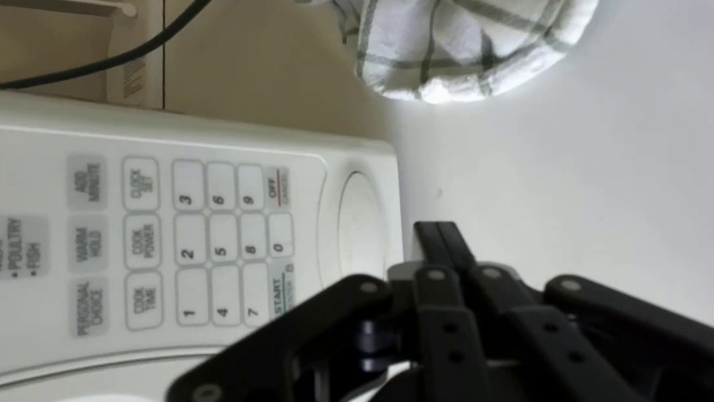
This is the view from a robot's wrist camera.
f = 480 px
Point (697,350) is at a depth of 10 cm.
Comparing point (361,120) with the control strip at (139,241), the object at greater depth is point (361,120).
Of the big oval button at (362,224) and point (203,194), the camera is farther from the big oval button at (362,224).
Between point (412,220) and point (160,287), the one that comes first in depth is point (160,287).
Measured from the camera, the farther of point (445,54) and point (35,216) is point (445,54).
